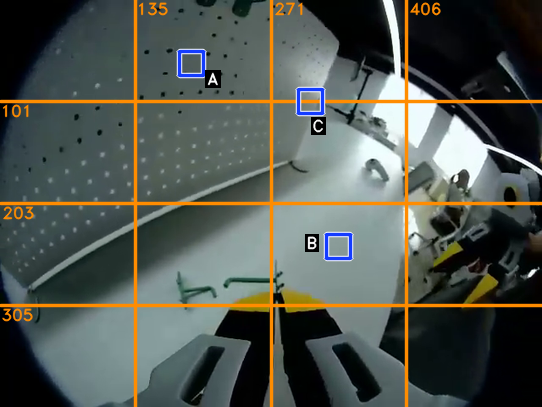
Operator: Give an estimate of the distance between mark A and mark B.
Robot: 35.7 centimeters.
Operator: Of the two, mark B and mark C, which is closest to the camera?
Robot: Mark B.
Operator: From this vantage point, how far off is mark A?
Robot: 13.8 centimeters.
